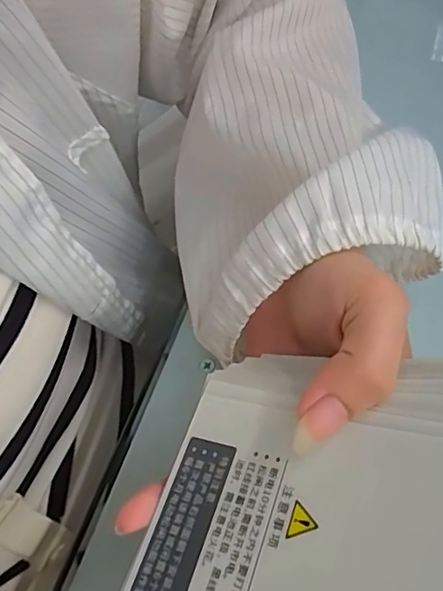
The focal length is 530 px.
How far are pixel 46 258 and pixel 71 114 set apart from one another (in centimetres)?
7.5

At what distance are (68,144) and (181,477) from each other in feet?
0.585

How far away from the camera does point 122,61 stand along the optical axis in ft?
0.923

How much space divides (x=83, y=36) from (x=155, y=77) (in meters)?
0.054

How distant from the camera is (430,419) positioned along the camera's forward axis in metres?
0.160

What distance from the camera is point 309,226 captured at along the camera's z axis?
20.7 cm

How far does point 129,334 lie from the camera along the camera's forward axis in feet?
1.109

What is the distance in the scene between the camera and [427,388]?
6.63 inches

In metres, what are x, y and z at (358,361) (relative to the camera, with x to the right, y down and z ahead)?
(0.045, 0.021, 0.168)

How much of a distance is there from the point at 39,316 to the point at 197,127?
0.391ft

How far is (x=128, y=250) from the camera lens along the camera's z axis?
0.339m

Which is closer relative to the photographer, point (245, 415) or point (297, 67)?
point (245, 415)

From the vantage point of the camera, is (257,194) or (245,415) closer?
(245,415)

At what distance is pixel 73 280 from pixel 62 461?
0.116m

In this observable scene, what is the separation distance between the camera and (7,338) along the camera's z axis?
25.9cm

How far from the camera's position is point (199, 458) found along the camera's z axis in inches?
7.79

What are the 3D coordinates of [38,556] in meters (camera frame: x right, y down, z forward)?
(-0.088, 0.131, 0.305)

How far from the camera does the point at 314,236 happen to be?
0.675ft

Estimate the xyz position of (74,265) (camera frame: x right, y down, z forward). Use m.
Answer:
(-0.067, -0.016, 0.270)

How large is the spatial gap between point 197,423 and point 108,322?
119 mm
